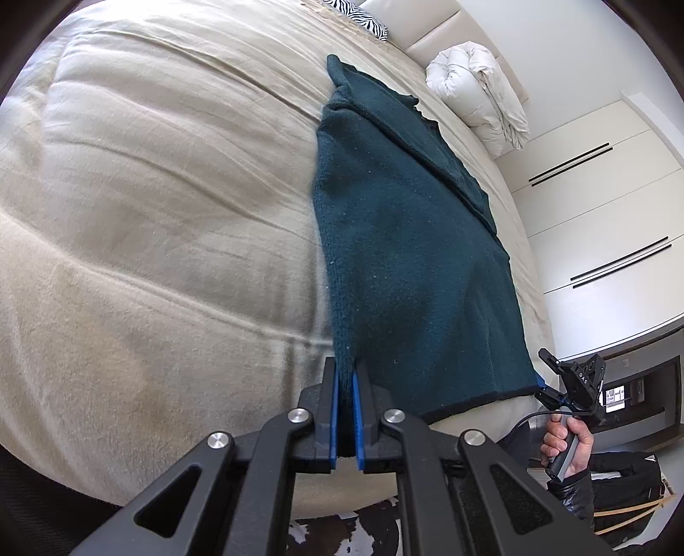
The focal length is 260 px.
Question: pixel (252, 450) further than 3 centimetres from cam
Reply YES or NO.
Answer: YES.

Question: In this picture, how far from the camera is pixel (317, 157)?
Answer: 19.0 centimetres.

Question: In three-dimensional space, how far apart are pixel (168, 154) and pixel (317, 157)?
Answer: 12.0 centimetres.

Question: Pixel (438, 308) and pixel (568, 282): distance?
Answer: 196.1 centimetres.

